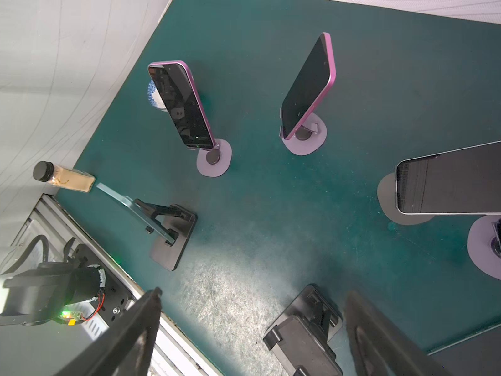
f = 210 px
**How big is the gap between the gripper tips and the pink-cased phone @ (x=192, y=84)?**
The fingertips are 12.0 inches from the pink-cased phone @ (x=192, y=84).

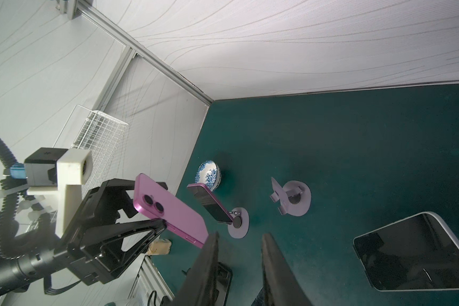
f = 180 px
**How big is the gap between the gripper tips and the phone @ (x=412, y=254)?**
The fingertips are 11.4 inches from the phone @ (x=412, y=254).

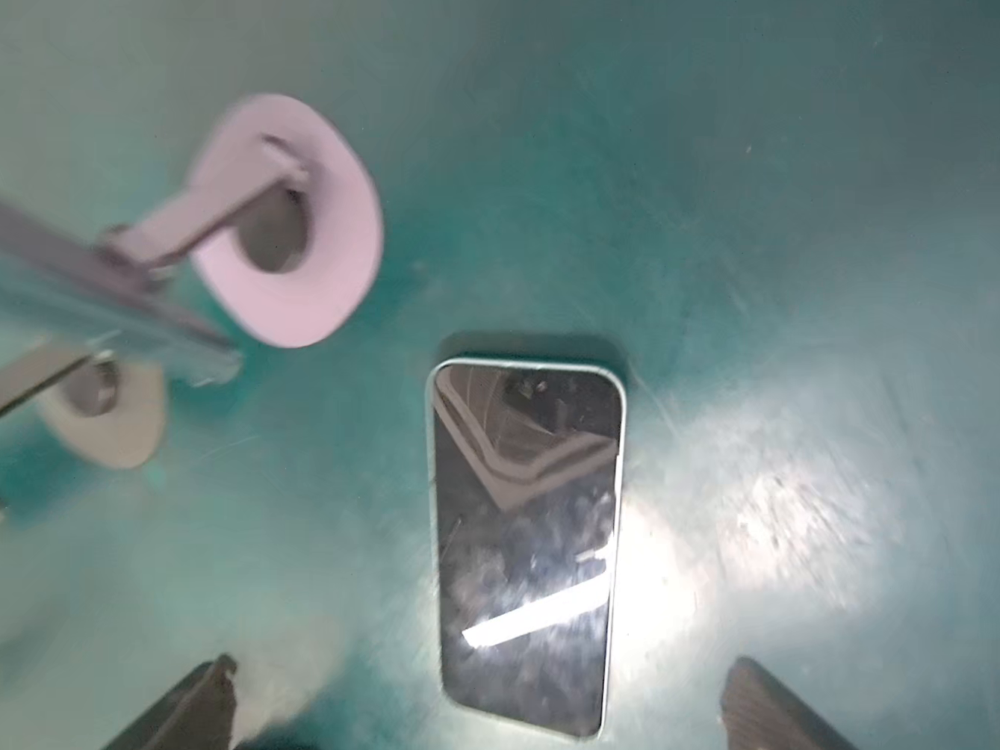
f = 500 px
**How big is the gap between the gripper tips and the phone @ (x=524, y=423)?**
The fingertips are 4.2 inches from the phone @ (x=524, y=423).

